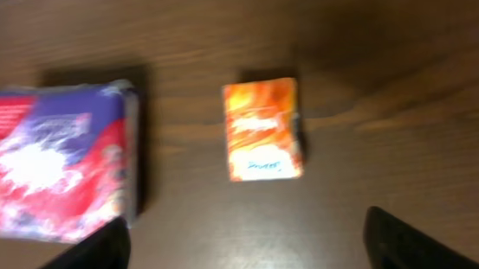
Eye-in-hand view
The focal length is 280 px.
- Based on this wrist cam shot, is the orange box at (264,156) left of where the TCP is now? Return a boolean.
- False
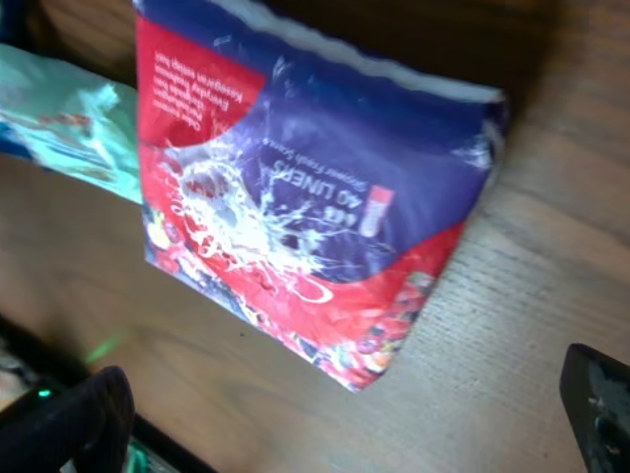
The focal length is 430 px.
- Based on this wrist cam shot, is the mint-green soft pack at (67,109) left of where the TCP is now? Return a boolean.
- True
